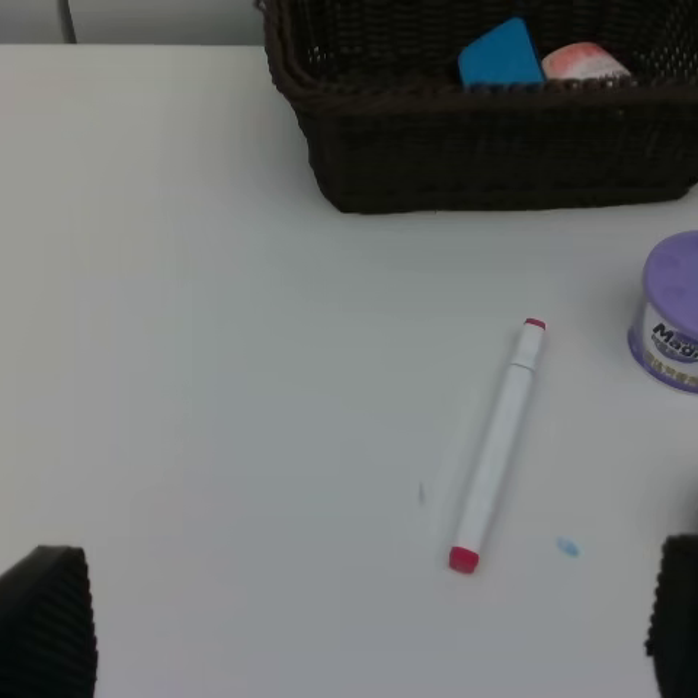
end effector advance needed to reach the white marker: 33 cm
the white marker lateral offset from jaws: 9 cm to the right
